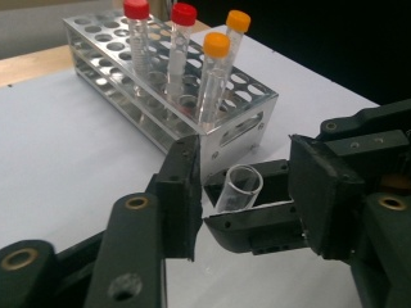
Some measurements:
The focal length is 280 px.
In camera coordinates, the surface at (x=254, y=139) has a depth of 30 cm.
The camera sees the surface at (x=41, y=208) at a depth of 24 cm.
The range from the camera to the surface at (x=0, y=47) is 162 cm.
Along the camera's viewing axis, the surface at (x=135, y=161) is 29 cm out.
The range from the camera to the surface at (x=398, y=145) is 12 cm.
